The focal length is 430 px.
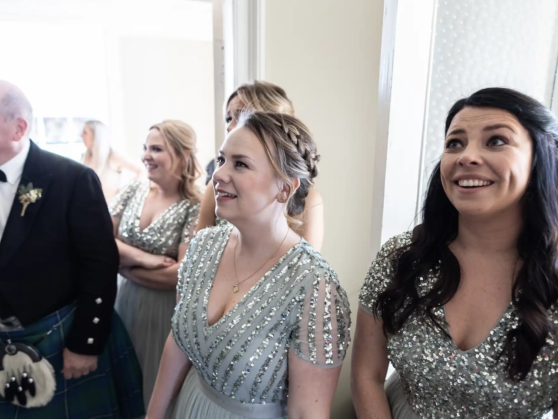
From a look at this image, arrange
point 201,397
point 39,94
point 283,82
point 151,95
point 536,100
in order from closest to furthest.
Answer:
point 536,100
point 201,397
point 283,82
point 39,94
point 151,95

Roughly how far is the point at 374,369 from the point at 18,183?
122 cm

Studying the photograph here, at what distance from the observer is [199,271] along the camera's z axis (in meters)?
1.16

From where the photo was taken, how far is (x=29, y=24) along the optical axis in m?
2.71

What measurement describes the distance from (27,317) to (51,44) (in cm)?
217

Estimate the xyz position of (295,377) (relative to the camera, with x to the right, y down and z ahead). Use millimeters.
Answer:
(37, 388, 988)

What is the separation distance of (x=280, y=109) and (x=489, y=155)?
699mm

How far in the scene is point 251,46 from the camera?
1.78 metres

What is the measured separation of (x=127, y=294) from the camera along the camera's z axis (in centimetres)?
189

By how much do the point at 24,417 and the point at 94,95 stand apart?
241cm

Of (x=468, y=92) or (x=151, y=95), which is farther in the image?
(x=151, y=95)

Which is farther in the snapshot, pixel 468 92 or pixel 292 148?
pixel 468 92

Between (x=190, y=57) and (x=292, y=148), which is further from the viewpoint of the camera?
(x=190, y=57)

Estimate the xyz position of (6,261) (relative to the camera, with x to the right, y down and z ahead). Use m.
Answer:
(-0.85, 0.16, 1.31)

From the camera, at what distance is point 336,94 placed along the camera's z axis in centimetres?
183

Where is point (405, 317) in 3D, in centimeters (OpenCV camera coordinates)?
(30, 25, 102)

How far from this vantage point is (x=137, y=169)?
8.53 feet

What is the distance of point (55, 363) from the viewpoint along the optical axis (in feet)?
4.79

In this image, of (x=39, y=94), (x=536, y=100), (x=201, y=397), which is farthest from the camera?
(x=39, y=94)

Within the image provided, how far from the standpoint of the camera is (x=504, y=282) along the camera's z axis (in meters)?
0.97

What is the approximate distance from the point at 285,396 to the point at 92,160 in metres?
1.94

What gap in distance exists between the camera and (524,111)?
906 mm

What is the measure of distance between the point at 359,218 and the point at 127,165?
146cm
